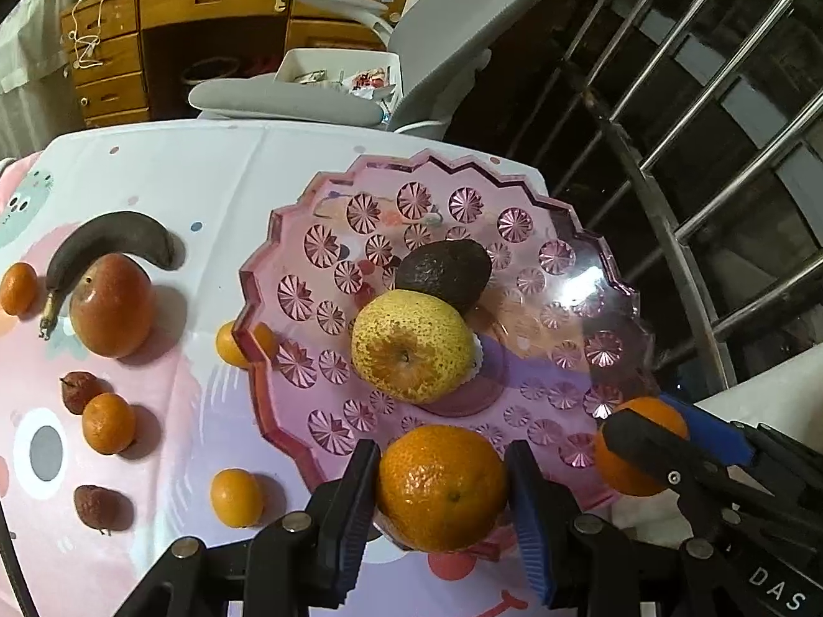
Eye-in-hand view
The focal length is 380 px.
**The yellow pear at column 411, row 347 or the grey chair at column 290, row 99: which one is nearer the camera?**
yellow pear

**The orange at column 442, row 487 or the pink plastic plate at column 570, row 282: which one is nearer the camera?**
orange

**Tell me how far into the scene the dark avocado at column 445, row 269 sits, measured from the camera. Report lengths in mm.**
241

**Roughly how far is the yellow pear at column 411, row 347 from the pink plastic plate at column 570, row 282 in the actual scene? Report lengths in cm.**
15.9

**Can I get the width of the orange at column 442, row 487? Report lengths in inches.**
1.4

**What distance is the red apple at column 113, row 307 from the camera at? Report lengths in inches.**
6.8

